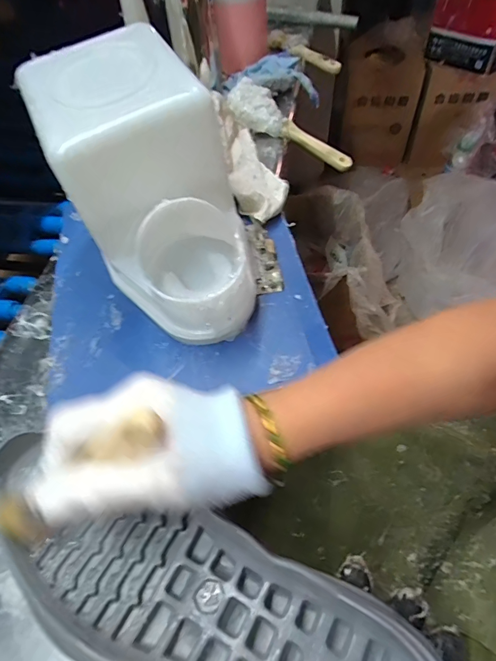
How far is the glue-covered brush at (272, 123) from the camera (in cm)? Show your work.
Edge pixels: (236, 84), (343, 172)
True size across the line of sight ≈ 18.9 cm
Size in pixels = sqrt((343 - 236)^2 + (172 - 84)^2) = 139 px
Focal length ≈ 410 px
Depth = focal length * true size / size in pixels = 410 * 18.9 / 139 = 55.7 cm
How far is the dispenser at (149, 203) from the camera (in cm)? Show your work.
Edge pixels: (92, 37), (214, 342)
True size across the line of sight ≈ 29.8 cm
Size in pixels = sqrt((214 - 92)^2 + (342 - 37)^2) = 328 px
Depth = focal length * true size / size in pixels = 410 * 29.8 / 328 = 37.2 cm
